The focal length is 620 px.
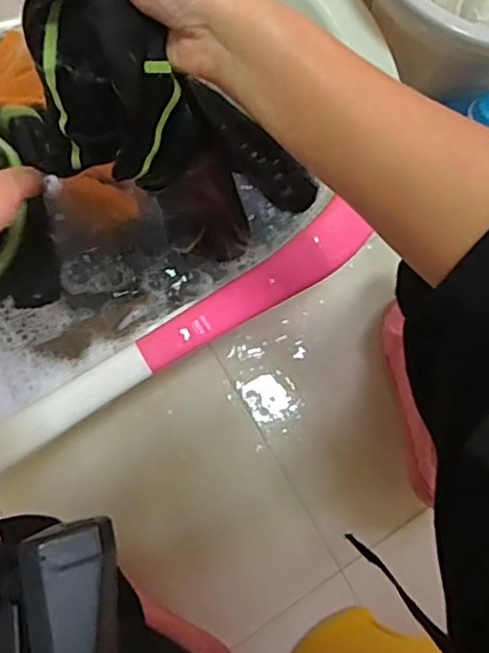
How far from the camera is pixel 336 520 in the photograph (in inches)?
30.25

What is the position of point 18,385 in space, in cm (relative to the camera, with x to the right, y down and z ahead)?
(-21.7, 5.3, 62.0)

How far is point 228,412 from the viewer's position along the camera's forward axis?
782mm

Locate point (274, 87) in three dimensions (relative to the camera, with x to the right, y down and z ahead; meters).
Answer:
(0.014, -0.111, 0.275)

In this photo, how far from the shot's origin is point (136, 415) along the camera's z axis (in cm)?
80.1

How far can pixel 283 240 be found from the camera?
0.65 meters

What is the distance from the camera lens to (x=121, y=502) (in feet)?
2.63

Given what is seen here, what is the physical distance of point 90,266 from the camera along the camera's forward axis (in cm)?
64.0

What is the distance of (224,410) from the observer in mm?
784

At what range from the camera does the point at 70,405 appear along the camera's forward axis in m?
0.57

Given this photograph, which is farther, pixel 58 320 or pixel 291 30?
pixel 58 320

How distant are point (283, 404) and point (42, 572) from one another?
21.82 inches

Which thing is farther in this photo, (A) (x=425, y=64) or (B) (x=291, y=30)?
(A) (x=425, y=64)

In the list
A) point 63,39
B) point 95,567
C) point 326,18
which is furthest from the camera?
point 326,18

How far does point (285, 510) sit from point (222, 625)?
0.14 metres

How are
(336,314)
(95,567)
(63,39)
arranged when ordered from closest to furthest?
(95,567) < (63,39) < (336,314)

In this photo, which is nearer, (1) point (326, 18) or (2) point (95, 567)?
(2) point (95, 567)

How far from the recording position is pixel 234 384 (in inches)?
30.80

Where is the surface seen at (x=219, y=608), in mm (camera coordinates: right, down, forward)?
(-28, 313, 783)

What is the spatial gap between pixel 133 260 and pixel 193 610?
1.373 feet

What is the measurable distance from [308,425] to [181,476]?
16.6cm

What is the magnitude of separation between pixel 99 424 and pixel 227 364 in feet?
0.57

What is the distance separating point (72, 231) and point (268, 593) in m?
0.47
